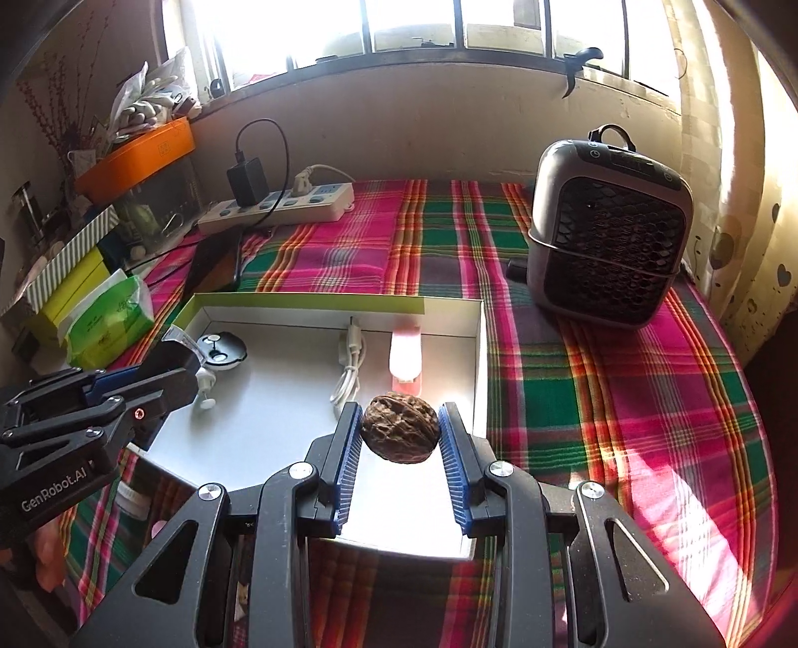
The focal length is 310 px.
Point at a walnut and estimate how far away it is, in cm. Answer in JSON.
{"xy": [400, 428], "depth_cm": 10.5}
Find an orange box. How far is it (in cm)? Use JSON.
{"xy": [175, 147], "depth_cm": 36.7}
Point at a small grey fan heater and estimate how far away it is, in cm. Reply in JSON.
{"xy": [611, 212], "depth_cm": 14.3}
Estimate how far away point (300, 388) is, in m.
0.198
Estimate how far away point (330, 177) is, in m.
0.438
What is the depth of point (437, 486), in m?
0.147
